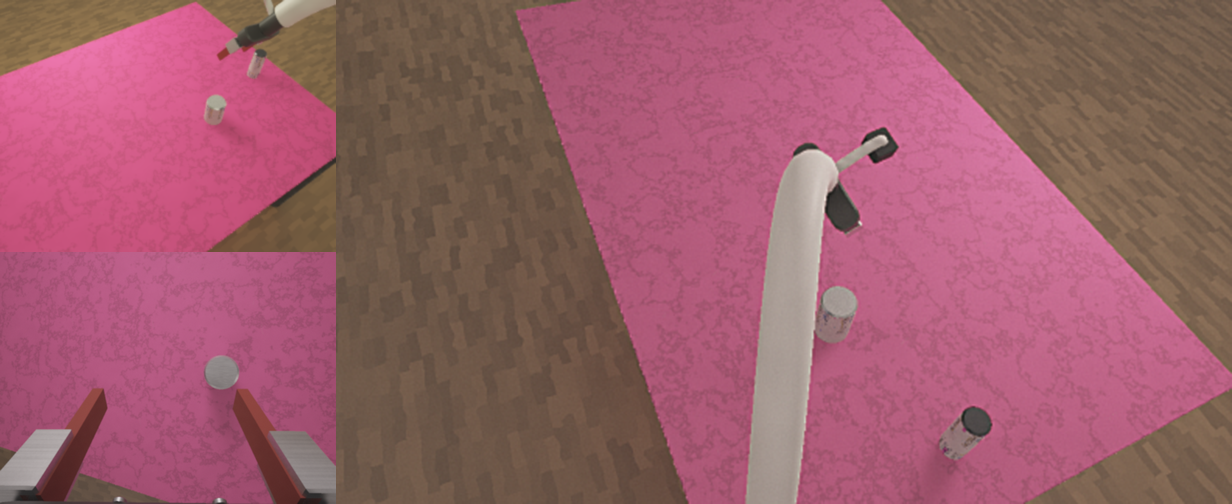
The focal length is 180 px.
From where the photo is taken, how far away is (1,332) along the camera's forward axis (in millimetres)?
744

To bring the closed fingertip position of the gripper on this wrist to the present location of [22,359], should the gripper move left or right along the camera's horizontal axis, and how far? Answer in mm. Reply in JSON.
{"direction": "left", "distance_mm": 562}

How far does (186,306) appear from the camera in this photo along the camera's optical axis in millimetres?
534

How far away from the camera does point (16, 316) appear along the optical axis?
2.372 ft

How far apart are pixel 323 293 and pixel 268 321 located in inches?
5.10

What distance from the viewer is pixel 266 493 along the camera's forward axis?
1.519 ft

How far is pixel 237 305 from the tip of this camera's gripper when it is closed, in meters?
0.45

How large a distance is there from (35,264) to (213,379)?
810 mm

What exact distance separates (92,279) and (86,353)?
0.25 meters

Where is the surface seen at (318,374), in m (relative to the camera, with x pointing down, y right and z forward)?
(-0.008, 0.359, 0.440)

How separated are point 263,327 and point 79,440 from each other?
50.5cm

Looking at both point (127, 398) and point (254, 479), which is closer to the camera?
point (254, 479)

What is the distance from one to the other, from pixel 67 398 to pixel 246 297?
649 millimetres

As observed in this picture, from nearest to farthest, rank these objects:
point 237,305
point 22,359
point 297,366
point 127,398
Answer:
point 297,366
point 237,305
point 127,398
point 22,359

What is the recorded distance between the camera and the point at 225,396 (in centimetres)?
49.7

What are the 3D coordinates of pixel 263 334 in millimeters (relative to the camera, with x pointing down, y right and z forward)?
(-112, 247, 475)

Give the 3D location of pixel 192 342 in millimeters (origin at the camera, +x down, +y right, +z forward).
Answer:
(-103, 71, 526)

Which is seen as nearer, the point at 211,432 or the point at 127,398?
the point at 211,432

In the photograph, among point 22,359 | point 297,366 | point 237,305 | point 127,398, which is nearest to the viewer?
point 297,366

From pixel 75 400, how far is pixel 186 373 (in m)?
0.40

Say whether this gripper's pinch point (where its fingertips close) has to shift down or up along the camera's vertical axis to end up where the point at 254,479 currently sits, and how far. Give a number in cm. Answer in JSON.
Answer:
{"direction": "down", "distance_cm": 24.4}

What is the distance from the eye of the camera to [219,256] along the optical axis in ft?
1.68

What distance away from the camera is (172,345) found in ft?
1.78

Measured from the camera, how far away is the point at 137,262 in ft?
1.91

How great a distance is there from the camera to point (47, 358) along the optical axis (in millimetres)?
674

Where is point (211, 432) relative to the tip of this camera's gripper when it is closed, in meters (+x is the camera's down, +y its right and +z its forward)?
(0.134, 0.116, 0.364)
